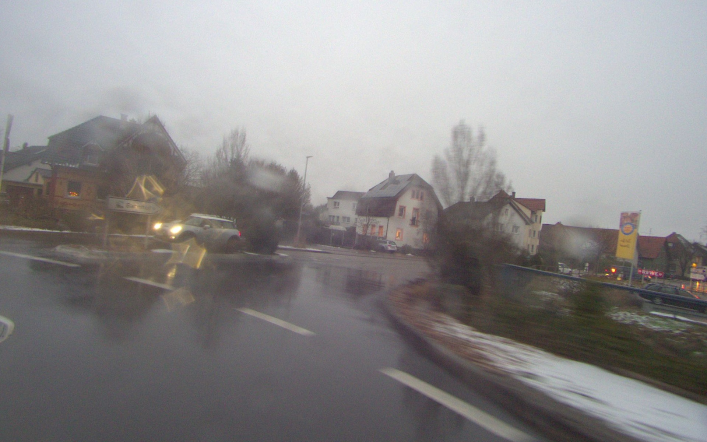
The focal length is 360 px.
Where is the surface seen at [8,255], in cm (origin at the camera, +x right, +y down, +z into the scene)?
(-789, 54, 826)

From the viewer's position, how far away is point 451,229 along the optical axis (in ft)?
44.1

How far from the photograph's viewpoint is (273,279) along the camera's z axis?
53.4 feet

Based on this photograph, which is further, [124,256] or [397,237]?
[397,237]

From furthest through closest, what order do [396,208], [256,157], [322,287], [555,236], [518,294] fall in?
[555,236], [396,208], [256,157], [322,287], [518,294]

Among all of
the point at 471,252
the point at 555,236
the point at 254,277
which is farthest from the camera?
the point at 555,236

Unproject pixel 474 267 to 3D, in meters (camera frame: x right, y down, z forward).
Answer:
(3.41, 1.01, 10.36)

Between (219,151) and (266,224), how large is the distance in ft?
27.5

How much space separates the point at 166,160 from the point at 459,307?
785 inches

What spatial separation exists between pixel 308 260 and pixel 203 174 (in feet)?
30.1

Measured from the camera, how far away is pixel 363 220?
54666 millimetres

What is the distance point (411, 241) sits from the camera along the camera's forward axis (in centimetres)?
5023

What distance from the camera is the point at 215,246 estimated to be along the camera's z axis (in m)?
13.6

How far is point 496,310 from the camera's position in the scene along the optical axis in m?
6.91

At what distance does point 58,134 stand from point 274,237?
96.5 ft

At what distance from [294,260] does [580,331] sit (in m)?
13.3

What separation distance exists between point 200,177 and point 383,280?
30.9 m

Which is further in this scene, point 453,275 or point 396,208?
point 396,208

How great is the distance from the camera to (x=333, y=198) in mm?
72317

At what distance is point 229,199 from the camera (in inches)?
912

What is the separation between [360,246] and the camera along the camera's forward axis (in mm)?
43800

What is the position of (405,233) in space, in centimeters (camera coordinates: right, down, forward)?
(686, 32, 4955)

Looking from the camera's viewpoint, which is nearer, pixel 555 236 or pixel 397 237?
pixel 397 237
